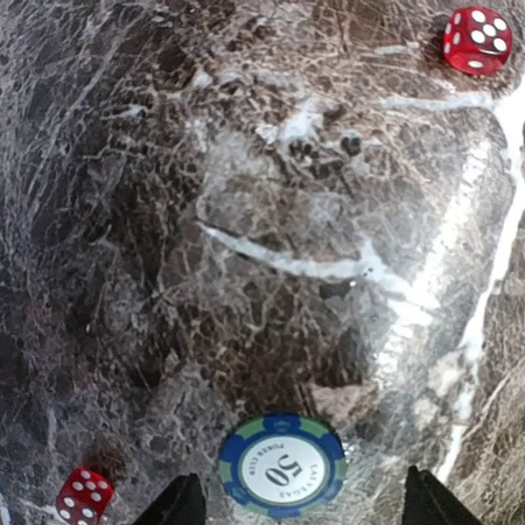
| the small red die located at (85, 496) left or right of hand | left |
